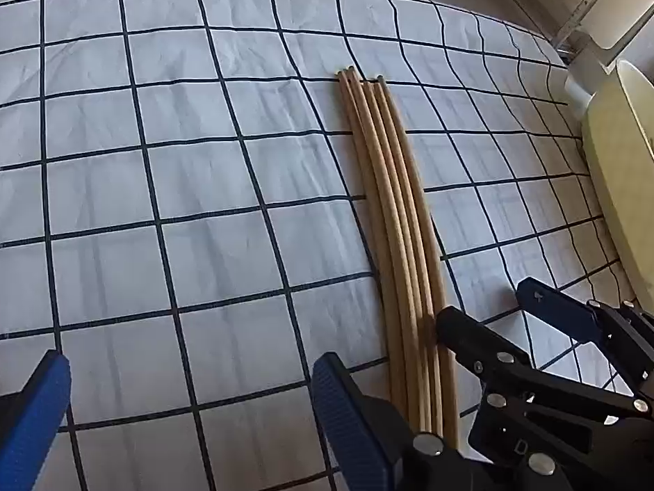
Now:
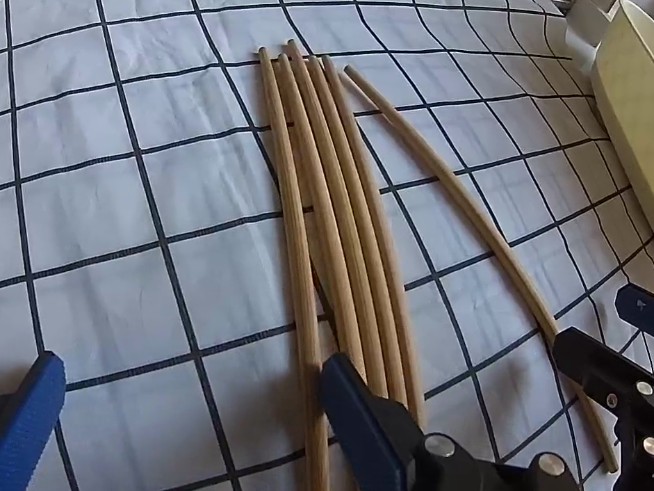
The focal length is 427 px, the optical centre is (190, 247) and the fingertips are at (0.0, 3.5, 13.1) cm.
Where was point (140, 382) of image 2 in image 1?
[249, 308]
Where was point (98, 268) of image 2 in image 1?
[215, 220]
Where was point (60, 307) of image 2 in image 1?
[186, 248]
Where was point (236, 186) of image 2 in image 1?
[313, 173]
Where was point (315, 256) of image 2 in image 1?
[366, 231]
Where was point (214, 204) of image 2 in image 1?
[298, 184]
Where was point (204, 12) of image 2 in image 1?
[285, 31]
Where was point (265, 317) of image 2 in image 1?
[336, 272]
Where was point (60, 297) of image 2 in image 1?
[186, 240]
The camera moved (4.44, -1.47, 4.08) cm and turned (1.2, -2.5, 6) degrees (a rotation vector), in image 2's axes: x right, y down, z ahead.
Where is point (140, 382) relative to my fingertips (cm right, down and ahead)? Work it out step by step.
In image 1: (249, 308)
Lens distortion: small
With the camera's turn undone = (249, 308) rotated by (-1.2, 2.5, -6) degrees = (275, 310)
Disparity in x = 275 - 140 = 135 px
Pixels from centre = 275 - 190 = 85 px
Depth = (focal length × move right - pixels from centre × move ahead) / disparity = (427 × 4.44 - 85 × 4.08) / 135 = (1895.88 - 346.8) / 135 = 1549.08 / 135 = 11.5 cm
Right of the camera ≈ -1.4 cm
Down from the camera ≈ 3.8 cm
Offset = (right, down, depth) - fingertips = (-1.4, 3.8, 11.5) - (0.0, 3.5, 13.1) = (-1.4, 0.3, -1.6) cm
Between the fingers? yes
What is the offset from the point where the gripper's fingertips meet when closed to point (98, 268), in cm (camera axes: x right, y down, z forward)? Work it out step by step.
In image 1: (215, 220)
Lens distortion: small
With the camera's turn undone = (215, 220) rotated by (-1.2, 2.5, -6) degrees = (231, 225)
Disparity in x = 231 - 98 = 133 px
Pixels from centre = 231 - 190 = 41 px
Depth = (focal length × move right - pixels from centre × move ahead) / disparity = (427 × 4.44 - 41 × 4.08) / 133 = (1895.88 - 167.28) / 133 = 1728.6 / 133 = 13.0 cm
Right of the camera = (x - centre x) × depth / focal length = (98 - 190) × 13.0 / 427 = -2.8 cm
Down from the camera = (y - centre y) × depth / focal length = (268 - 247) × 13.0 / 427 = 0.6 cm
Offset = (right, down, depth) - fingertips = (-2.8, 0.6, 13.0) - (0.0, 3.5, 13.1) = (-2.8, -2.9, -0.1) cm
Between the fingers? no
